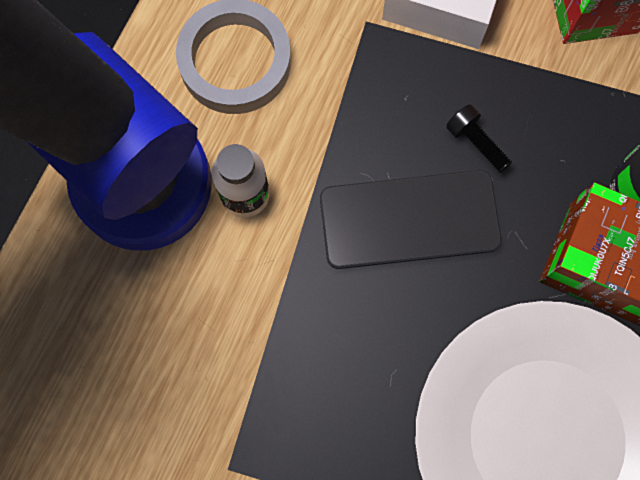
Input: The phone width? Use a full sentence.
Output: Width-wise, the phone comes in at 7.5 centimetres.
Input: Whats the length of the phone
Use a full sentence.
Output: The span of the phone along its longest direction is 15.5 centimetres.
